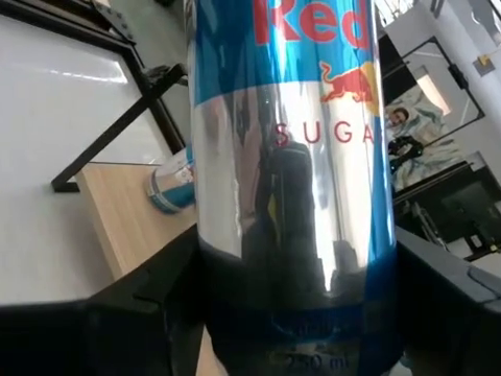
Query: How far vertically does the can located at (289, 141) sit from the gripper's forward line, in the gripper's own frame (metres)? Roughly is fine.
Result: up: 0.04
